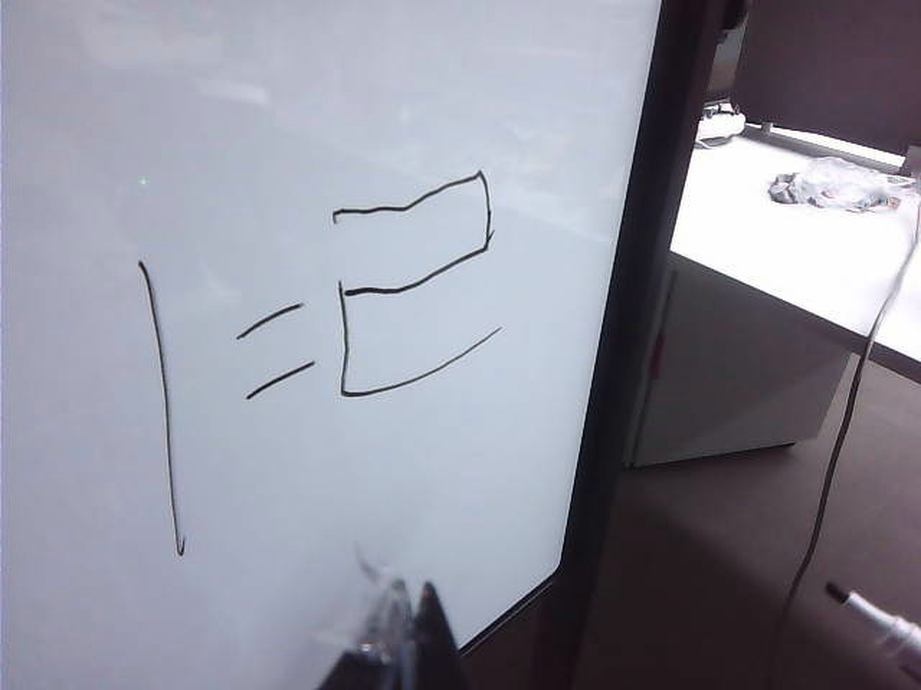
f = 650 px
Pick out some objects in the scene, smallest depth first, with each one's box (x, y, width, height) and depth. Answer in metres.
- whiteboard: [3, 0, 655, 690], 0.247 m
- clear plastic bag: [768, 157, 147, 56], 1.129 m
- white device: [697, 111, 48, 31], 1.373 m

